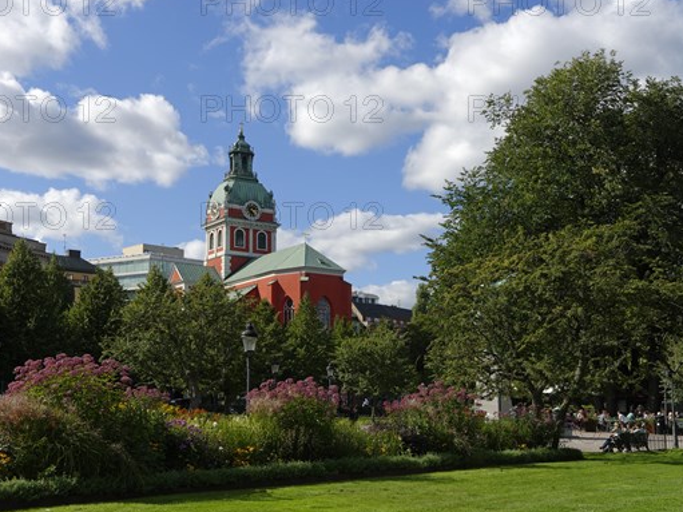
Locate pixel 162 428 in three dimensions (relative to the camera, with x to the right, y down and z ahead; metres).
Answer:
(-3.39, 3.26, 16.72)

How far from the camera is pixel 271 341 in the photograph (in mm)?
62409

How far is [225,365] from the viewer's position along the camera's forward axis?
4365 centimetres

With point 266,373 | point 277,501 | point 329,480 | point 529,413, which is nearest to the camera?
point 277,501

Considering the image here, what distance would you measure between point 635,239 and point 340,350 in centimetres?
3264

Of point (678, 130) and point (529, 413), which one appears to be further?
point (678, 130)

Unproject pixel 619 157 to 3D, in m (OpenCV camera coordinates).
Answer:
(10.81, -3.84, 34.55)

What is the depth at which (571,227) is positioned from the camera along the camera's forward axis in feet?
96.2

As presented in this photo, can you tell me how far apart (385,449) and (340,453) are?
1.76 metres

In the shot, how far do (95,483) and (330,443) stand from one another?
6427 millimetres

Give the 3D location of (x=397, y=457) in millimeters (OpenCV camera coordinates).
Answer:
(1269, 4564, 20064)

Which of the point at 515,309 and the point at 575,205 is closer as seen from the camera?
the point at 515,309

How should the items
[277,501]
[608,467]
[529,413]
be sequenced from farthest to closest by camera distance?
[529,413]
[608,467]
[277,501]

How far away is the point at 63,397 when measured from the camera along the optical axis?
15268mm

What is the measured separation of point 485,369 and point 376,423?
17.9ft

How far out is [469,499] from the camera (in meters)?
14.8

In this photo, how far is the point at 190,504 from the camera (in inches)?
539

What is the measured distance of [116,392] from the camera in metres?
15.7

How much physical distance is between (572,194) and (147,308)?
20.3 metres

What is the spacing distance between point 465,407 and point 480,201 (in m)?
14.4

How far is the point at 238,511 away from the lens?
12849 millimetres

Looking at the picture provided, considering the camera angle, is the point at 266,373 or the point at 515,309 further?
the point at 266,373

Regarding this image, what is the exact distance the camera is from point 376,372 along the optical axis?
62.5 metres
